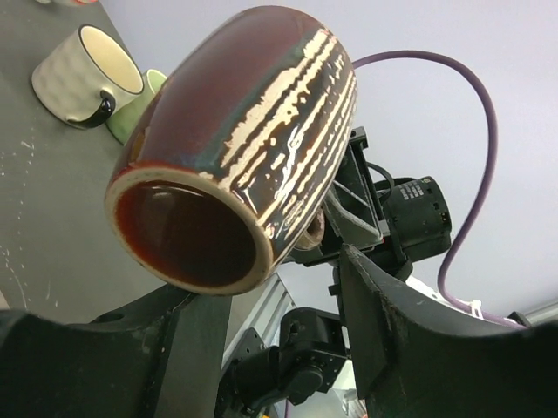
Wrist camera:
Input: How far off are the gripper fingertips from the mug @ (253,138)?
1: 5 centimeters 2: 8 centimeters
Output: 2
